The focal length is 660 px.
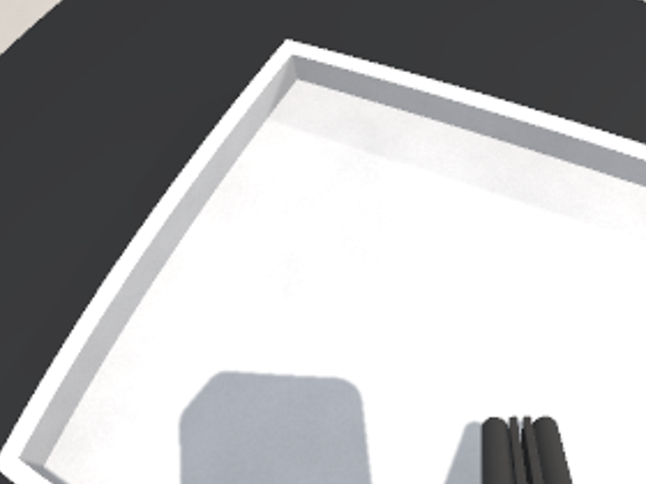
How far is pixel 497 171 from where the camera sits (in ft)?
0.572

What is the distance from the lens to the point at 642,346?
14.1 cm

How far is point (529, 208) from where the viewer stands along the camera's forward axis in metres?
0.166

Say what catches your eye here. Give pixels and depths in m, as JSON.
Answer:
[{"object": "tray", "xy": [439, 309], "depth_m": 0.155}]

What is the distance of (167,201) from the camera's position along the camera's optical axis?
0.172 metres

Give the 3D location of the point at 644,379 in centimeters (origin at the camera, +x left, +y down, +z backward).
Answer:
(-7.3, 3.3, -13.7)

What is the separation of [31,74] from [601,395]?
0.731 ft

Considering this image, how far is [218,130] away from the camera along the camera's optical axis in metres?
0.182

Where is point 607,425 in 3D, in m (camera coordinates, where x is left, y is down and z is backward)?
(-0.062, 0.042, -0.133)

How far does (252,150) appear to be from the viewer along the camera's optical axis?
19.1 cm

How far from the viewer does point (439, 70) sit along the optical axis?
7.96 inches

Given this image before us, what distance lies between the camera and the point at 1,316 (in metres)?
0.177
